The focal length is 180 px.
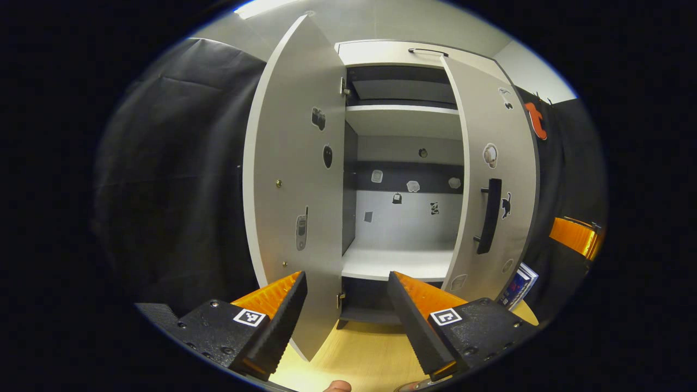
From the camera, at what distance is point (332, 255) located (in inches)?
13.24

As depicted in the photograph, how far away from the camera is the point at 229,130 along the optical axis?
50.8 cm

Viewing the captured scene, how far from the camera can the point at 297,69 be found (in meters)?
0.148

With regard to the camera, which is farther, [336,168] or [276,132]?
[336,168]

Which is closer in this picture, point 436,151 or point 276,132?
point 276,132

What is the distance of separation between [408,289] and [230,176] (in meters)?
0.693

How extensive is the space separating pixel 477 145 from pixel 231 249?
0.826 metres

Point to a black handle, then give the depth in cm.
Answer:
(491,215), 17.6 cm

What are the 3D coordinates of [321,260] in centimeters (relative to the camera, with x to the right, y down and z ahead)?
(-4.6, 11.9, 27.3)

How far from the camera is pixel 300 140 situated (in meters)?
0.189

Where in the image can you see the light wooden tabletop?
[365,353]

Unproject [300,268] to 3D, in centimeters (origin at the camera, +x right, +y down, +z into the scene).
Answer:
(-6.2, 10.4, 20.4)

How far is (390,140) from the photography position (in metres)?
0.604

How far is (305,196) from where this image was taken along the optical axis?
215 millimetres

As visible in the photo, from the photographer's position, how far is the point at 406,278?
0.124 metres

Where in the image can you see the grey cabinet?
(403, 55)

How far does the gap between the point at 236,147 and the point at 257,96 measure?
23.10 inches

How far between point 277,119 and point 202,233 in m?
0.582

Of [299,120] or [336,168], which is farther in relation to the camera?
[336,168]

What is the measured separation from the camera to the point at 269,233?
14.7 cm
